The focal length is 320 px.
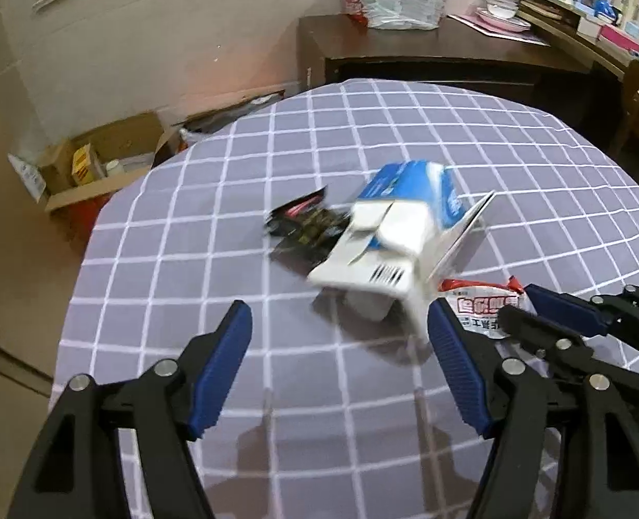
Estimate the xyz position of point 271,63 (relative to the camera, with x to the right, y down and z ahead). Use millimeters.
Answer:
(-161, -606, 855)

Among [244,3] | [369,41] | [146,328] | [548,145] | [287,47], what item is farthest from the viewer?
[287,47]

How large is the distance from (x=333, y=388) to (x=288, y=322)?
4.4 centimetres

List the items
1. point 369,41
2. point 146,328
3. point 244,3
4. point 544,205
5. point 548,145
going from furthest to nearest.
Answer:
point 244,3, point 369,41, point 548,145, point 544,205, point 146,328

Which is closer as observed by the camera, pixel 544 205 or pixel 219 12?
pixel 544 205

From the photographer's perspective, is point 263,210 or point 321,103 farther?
point 321,103

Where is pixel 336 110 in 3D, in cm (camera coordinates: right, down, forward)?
(1.5, -14.7, 29.3)

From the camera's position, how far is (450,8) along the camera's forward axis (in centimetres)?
76.5

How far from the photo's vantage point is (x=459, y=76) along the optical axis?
0.58 m

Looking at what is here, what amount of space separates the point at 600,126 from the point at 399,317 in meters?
1.10

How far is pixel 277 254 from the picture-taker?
20.0 cm

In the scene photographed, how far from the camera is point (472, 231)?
0.20 meters

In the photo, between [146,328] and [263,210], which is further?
[263,210]

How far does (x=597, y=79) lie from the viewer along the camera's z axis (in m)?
0.60

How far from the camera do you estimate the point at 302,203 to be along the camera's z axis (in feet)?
0.64

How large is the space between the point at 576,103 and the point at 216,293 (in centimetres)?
111.6

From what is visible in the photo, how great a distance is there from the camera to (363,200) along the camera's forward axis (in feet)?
0.61

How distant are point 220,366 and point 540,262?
210 mm

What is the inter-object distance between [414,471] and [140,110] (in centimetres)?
115.4

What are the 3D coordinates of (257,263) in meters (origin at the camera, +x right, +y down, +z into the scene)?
(-0.038, 0.003, 0.197)

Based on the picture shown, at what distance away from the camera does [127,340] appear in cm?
16.6

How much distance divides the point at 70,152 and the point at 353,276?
3.753 feet

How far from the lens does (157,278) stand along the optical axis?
0.19 meters
